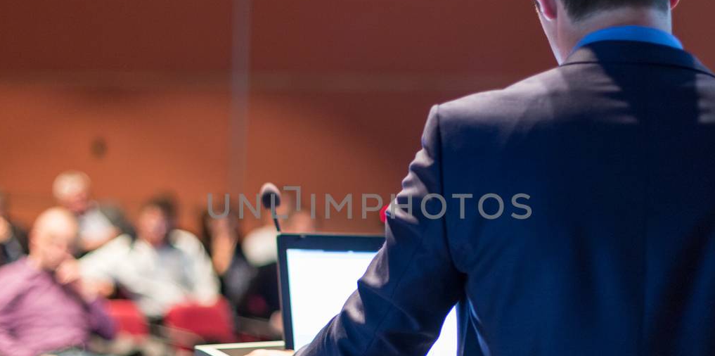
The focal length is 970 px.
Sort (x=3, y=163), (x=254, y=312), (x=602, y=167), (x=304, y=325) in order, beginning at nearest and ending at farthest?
(x=602, y=167), (x=304, y=325), (x=254, y=312), (x=3, y=163)

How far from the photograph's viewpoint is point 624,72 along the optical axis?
3.45ft

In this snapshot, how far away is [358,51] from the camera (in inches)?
274

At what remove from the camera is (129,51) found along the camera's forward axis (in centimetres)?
791

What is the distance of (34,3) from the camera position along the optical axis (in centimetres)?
834

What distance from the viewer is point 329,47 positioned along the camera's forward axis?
7068mm

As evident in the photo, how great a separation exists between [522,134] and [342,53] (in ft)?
19.8

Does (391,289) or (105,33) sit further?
(105,33)

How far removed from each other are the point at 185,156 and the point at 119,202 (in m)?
0.69

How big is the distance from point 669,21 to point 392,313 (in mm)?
462

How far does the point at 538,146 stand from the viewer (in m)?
1.03

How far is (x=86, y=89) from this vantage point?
8.07 m

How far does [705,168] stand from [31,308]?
13.1 ft

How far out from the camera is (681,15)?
18.9 ft

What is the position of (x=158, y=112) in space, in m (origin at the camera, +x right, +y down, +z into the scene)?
(-1.58, -0.52, 7.75)

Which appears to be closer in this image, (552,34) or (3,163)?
(552,34)

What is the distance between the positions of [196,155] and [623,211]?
6702mm

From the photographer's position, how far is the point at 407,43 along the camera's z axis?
6.76m

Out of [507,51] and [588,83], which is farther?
[507,51]

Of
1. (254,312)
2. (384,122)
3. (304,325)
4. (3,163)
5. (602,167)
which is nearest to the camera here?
(602,167)

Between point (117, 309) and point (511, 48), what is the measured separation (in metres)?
3.04

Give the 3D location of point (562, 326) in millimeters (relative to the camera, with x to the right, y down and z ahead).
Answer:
(215, 155, 1011)

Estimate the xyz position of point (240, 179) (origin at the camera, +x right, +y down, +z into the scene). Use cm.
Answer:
(-89, 1, 734)
